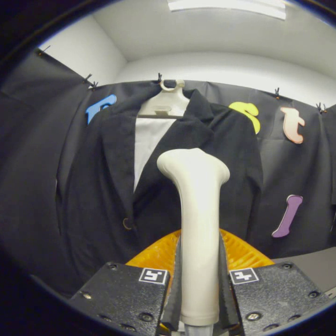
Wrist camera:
the white shirt @ column 147, row 139-to-point column 320, row 167 depth gap: 29.0 centimeters.
the steamer @ column 197, row 224-to-button @ column 127, row 223 depth gap: 12.1 centimeters.
the jacket @ column 105, row 186-to-point column 263, row 72 depth gap: 72.0 centimeters.
point column 97, row 204-to-point column 268, row 223 depth gap: 36.1 centimeters.
point column 253, row 134-to-point column 215, row 104 depth gap: 4.5 centimeters.
point column 183, row 86 depth from viewpoint: 34.1 centimeters.
the steamer @ column 197, row 224 to the jacket @ column 105, row 186 straight line: 20.5 centimeters.
